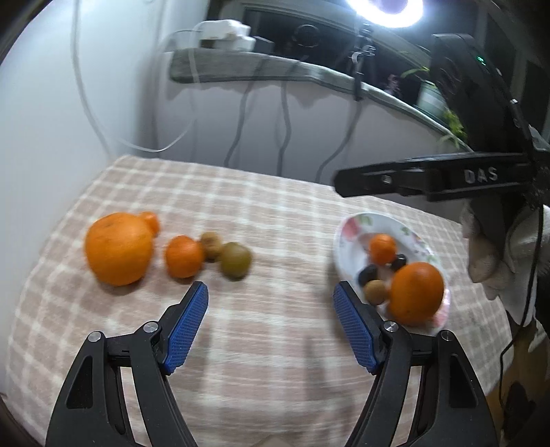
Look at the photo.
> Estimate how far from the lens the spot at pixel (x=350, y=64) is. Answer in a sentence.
The spot at pixel (x=350, y=64) sits about 367 millimetres away.
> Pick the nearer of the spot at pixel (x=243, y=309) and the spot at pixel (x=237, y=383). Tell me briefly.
the spot at pixel (x=237, y=383)
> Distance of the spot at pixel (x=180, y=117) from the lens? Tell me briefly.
Maybe 426 millimetres.
